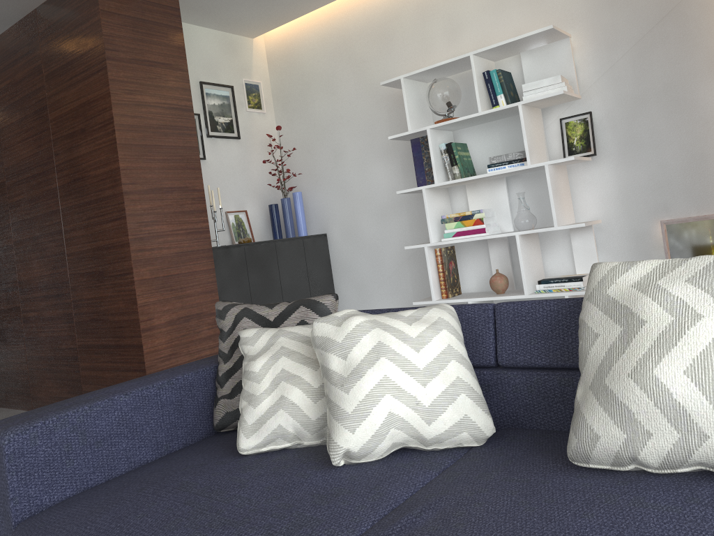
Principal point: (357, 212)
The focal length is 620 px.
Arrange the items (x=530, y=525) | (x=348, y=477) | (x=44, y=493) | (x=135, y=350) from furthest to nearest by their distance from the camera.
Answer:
(x=135, y=350) > (x=44, y=493) > (x=348, y=477) > (x=530, y=525)

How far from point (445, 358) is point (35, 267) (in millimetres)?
3422

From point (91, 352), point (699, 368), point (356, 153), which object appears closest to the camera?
point (699, 368)

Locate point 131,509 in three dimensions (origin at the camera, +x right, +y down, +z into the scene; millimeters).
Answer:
(-487, 640, 1329)

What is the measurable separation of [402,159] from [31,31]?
253 cm

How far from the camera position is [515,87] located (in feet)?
12.2

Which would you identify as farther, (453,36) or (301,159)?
(301,159)

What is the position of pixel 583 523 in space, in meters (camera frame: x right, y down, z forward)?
(0.36, 0.50, 0.98)

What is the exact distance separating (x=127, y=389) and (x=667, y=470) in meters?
1.36

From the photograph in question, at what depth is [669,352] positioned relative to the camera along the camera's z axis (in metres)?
1.13

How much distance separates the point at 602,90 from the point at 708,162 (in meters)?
0.68

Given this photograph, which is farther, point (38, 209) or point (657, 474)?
point (38, 209)

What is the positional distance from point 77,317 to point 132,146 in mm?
1140

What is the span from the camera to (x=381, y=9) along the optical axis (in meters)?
4.34

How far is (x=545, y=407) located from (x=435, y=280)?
7.77 ft

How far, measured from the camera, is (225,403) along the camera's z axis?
1.84 metres

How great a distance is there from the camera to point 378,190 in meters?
4.43

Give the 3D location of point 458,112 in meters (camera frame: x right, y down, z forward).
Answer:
(0.66, -0.66, 4.01)

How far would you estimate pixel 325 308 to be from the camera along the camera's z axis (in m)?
1.93

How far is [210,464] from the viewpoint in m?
1.53

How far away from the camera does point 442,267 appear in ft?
12.7

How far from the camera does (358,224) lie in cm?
456

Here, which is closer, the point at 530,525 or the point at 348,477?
the point at 530,525
